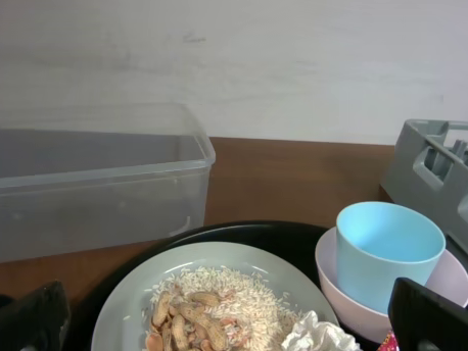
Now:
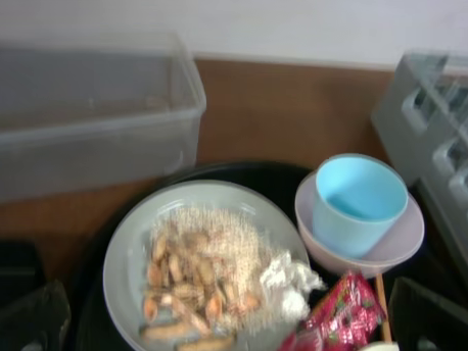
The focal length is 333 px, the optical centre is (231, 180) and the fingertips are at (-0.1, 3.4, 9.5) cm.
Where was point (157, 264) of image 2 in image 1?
[158, 329]
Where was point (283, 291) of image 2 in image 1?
out of view
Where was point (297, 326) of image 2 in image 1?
out of view
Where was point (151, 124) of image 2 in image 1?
[160, 174]
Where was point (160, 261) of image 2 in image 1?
[162, 325]
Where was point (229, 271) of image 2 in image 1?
[244, 335]
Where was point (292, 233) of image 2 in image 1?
[316, 294]
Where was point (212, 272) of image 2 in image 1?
[223, 336]
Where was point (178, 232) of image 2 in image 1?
[183, 293]
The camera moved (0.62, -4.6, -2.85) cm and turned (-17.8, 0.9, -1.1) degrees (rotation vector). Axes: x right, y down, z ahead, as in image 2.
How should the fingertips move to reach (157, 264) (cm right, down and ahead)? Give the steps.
Same point in image 1: (158, 329)
Lens distortion: small
Corrected for the turn = (158, 329) rotated by (17.8, -0.9, 1.1) degrees = (157, 216)
Disparity in y = 216 - 264 = -48 px
Pixels from centre = 216 - 180 = 36 px
Depth = (focal length * move down - pixels from centre * move ahead) / disparity = (333 * (-4.6) - 36 * (-2.85)) / (-48) = (-1531.8 - (-102.6)) / (-48) = -1429.2 / (-48) = 29.8 cm
Right of the camera = (x - centre x) * depth / focal length = (157 - 231) * 29.8 / 333 = -6.6 cm
Down from the camera = (y - centre y) * depth / focal length = (264 - 180) * 29.8 / 333 = 7.5 cm
Offset = (right, down, depth) - fingertips = (-6.6, 7.5, 29.8) - (-0.1, 3.4, 9.5) = (-6.5, 4.1, 20.3) cm
Is that point where the fingertips would close? no
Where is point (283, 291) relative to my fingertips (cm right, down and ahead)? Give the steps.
Same point in image 1: out of view, so can't triangulate
Depth by eye: about 27.2 cm
Right of the camera = (x - centre x) * depth / focal length = (283 - 231) * 27.2 / 333 = 4.2 cm
Down from the camera = (y - centre y) * depth / focal length = (291 - 180) * 27.2 / 333 = 9.1 cm
Offset = (right, down, depth) - fingertips = (4.2, 9.1, 27.2) - (-0.1, 3.4, 9.5) = (4.3, 5.7, 17.7) cm
Is that point where the fingertips would close? no
